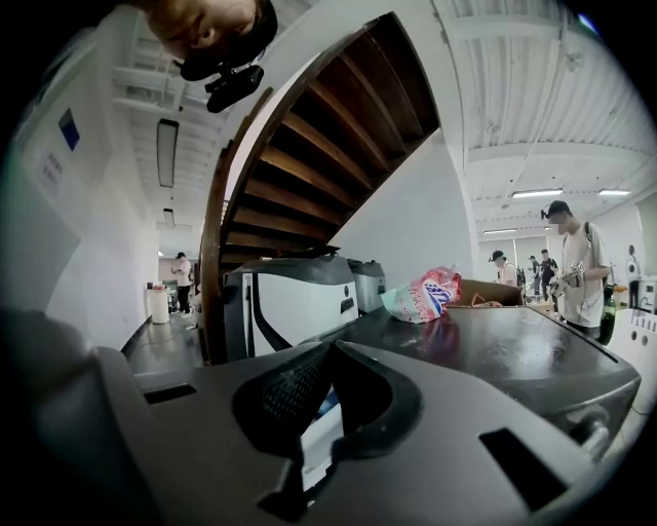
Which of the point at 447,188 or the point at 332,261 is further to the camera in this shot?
the point at 447,188

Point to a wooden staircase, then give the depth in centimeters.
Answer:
[307, 155], 120.3 centimeters

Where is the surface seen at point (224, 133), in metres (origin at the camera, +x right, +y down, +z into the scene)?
(-1.250, -1.508, 1.293)

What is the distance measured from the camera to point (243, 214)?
1.329m

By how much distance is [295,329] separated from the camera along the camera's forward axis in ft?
1.819

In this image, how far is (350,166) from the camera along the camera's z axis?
1433 millimetres

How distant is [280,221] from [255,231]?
32.4 centimetres

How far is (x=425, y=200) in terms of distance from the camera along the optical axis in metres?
1.503

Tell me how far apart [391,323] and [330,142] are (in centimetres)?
146.7

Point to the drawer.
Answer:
(317,433)

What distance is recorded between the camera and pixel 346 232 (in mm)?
2085

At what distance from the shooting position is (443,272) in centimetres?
45.7

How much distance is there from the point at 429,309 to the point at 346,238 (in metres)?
1.733

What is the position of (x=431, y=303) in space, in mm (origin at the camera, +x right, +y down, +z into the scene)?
(305, 126, 423)

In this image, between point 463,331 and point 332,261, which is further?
point 332,261

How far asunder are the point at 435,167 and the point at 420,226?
0.720m

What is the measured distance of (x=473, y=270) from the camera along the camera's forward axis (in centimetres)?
124.1

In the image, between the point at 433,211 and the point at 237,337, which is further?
the point at 433,211

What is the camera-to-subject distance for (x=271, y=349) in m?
0.559
